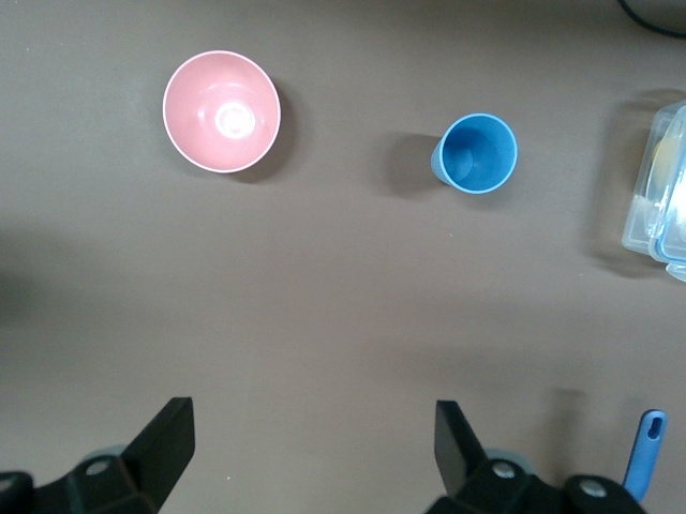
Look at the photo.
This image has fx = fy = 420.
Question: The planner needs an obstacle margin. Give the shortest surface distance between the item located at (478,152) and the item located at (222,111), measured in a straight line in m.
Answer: 0.18 m

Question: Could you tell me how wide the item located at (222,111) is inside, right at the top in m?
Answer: 0.12 m

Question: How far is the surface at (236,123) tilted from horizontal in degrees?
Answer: 3°

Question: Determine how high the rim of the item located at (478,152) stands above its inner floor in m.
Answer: 0.10 m

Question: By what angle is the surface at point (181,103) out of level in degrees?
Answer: 55°

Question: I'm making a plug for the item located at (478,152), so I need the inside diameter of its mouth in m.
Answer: 0.08 m

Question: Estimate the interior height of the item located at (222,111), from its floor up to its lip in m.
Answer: 0.04 m

